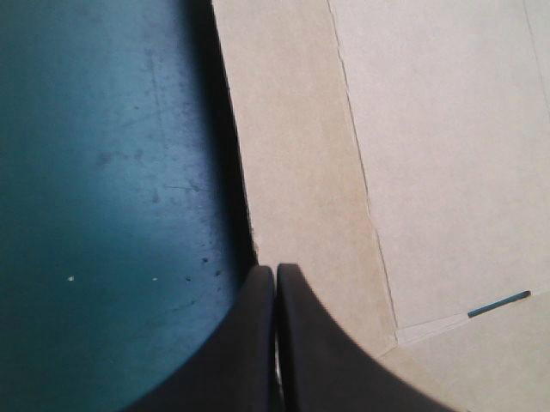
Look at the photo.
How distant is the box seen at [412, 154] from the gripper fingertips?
21.0 centimeters
